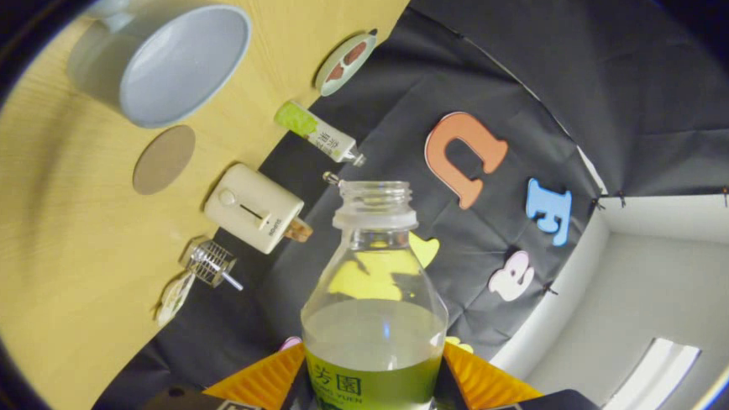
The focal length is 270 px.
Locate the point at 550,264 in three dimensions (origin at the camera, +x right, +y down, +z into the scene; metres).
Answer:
(0.933, 0.314, 1.092)

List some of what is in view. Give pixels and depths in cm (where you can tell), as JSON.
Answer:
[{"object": "round coaster", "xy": [164, 159], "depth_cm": 30.9}, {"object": "worktop", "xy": [60, 245]}, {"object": "cup", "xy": [164, 61]}, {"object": "bottle", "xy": [373, 328], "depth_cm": 8.8}]

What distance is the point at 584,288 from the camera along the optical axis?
4.068 feet

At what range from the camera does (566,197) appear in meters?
1.030

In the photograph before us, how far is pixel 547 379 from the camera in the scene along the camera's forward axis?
97.1cm

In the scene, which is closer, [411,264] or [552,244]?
[411,264]

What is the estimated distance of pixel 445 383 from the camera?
8.9 centimetres

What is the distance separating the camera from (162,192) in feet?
1.180

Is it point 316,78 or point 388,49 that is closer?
point 316,78

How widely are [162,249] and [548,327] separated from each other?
187.2 centimetres

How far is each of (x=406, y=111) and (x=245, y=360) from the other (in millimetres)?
1151

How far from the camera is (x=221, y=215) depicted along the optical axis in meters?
0.474

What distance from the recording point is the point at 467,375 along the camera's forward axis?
0.087m

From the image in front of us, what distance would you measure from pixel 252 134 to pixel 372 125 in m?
0.368

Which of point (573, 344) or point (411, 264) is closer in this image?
point (411, 264)

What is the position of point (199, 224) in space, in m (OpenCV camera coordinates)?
(-0.406, 0.043, 0.575)

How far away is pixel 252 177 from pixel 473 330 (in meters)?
1.156

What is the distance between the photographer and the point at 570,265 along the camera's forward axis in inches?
45.35
